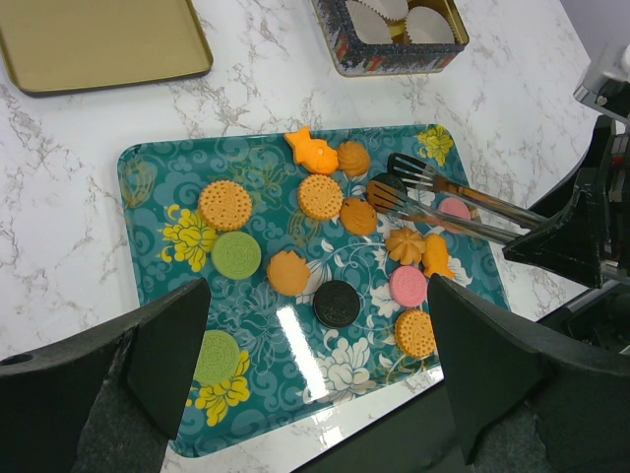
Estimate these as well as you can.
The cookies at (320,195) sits 38.9 cm from the camera.
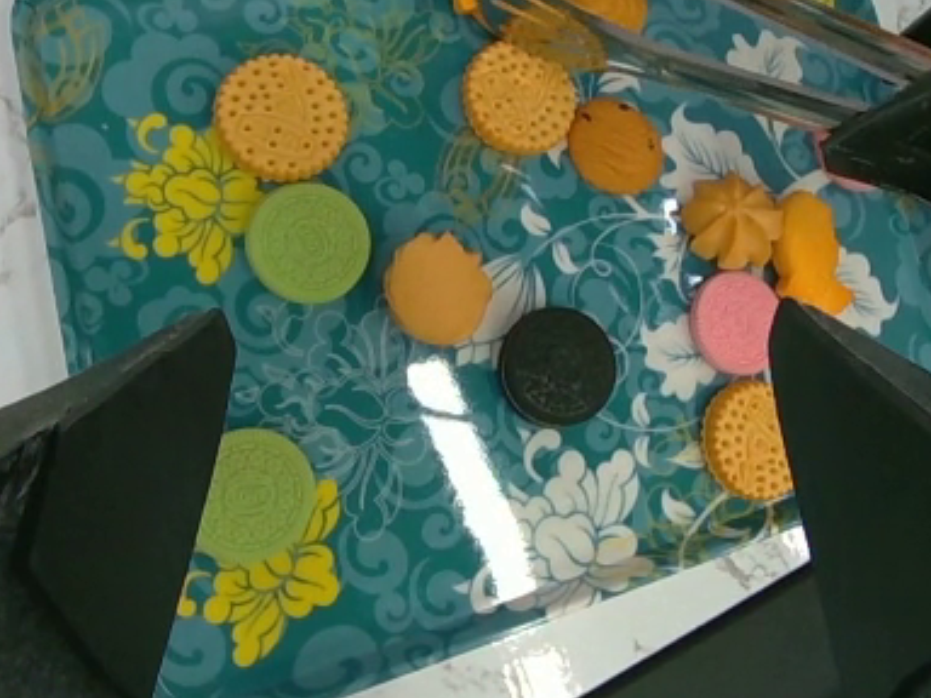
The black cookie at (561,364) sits 35.9 cm from the camera.
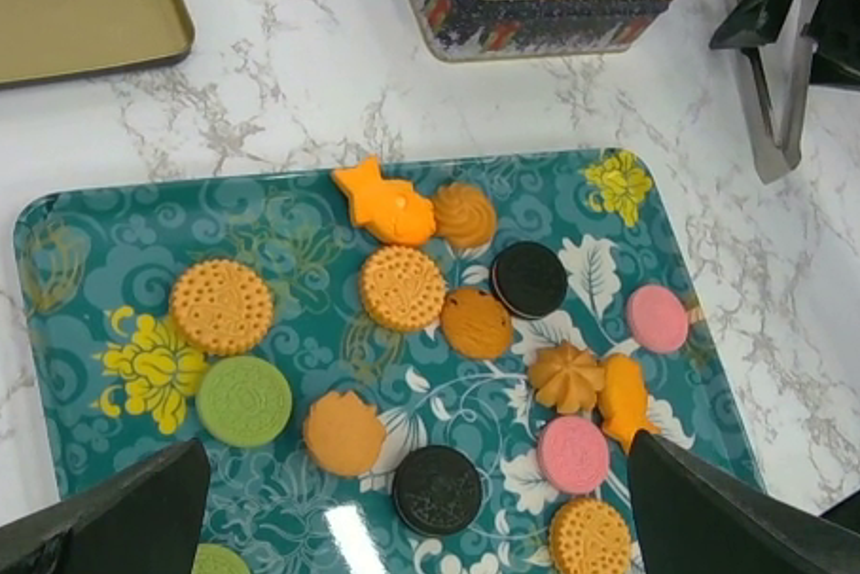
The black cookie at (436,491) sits 36.8 cm from the camera.
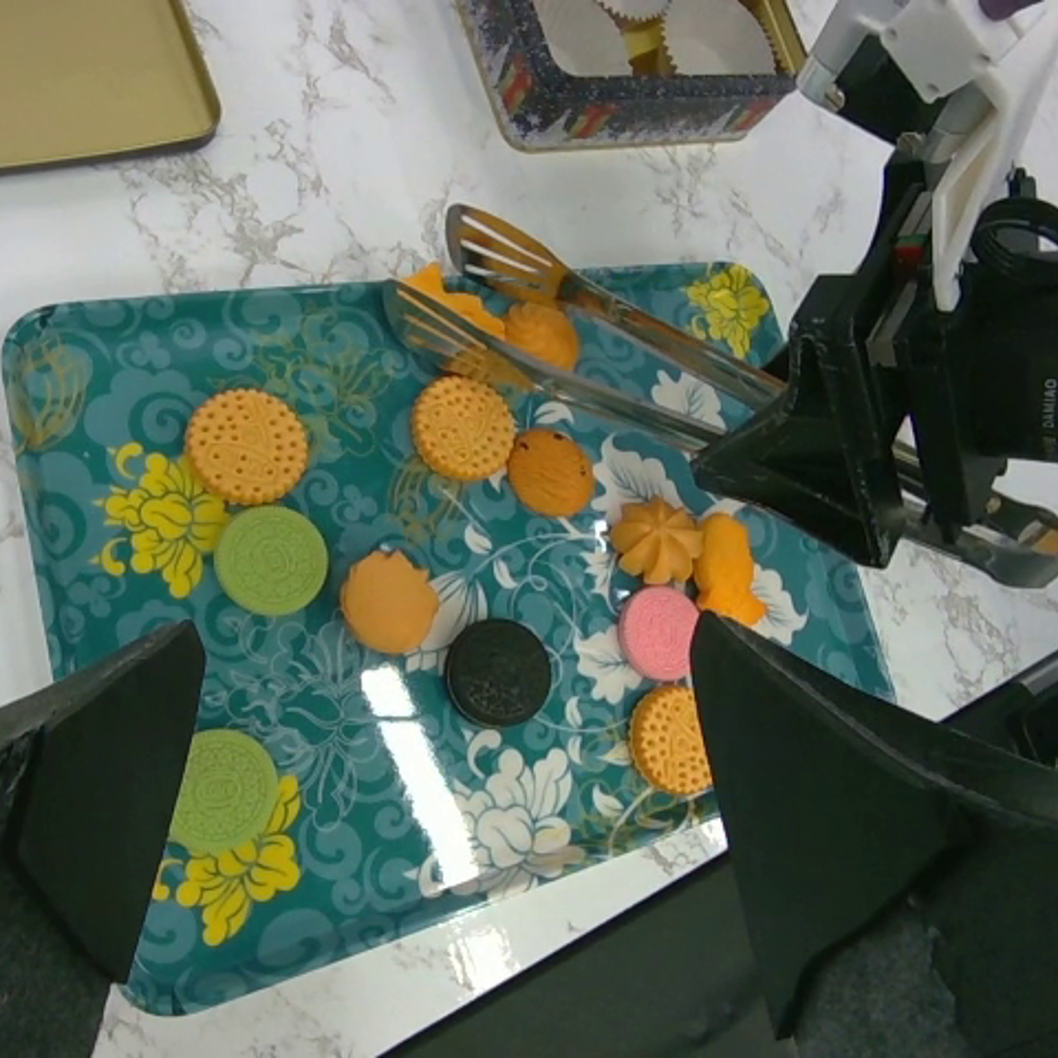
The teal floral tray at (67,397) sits 33.7 cm from the camera.
